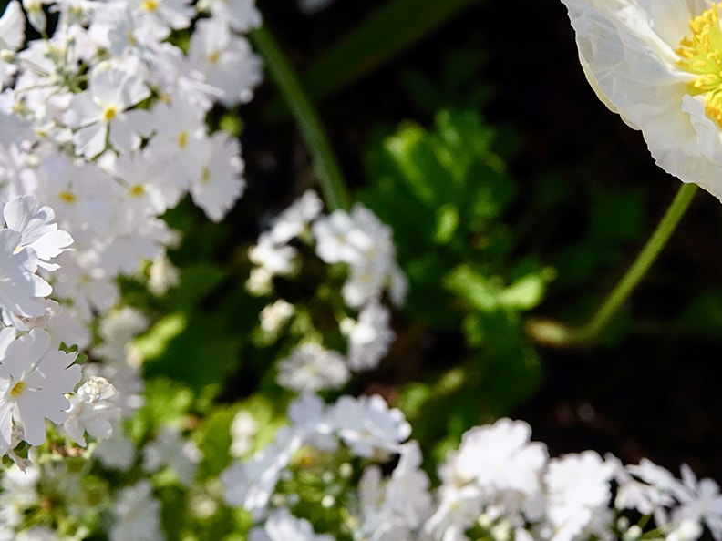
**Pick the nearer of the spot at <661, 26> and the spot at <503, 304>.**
spot at <661, 26>

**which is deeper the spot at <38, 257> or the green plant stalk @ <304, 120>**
green plant stalk @ <304, 120>

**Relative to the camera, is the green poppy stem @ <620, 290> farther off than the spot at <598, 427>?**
No.

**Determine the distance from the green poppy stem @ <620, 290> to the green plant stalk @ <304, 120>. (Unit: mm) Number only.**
73

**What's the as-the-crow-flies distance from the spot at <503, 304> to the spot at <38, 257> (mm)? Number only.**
99

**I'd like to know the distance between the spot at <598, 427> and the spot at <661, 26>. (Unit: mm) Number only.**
122

